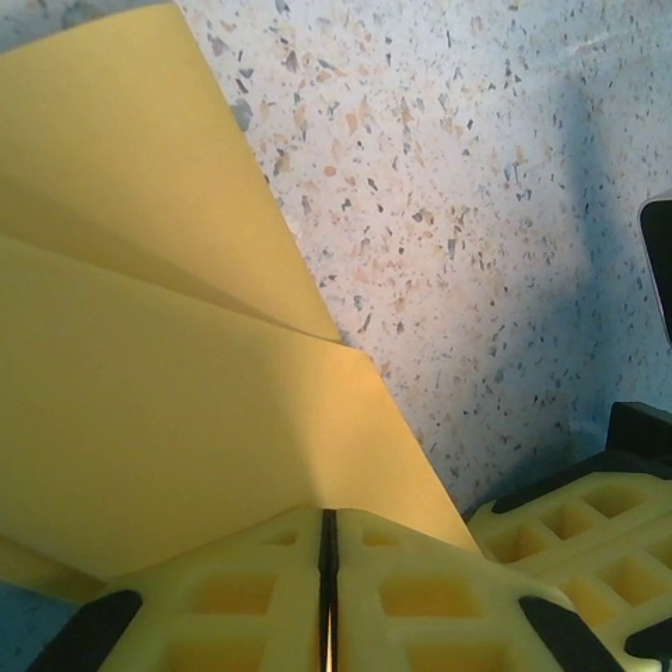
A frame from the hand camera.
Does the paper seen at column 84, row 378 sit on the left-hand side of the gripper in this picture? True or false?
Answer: true
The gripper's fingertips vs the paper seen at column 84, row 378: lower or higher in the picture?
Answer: lower
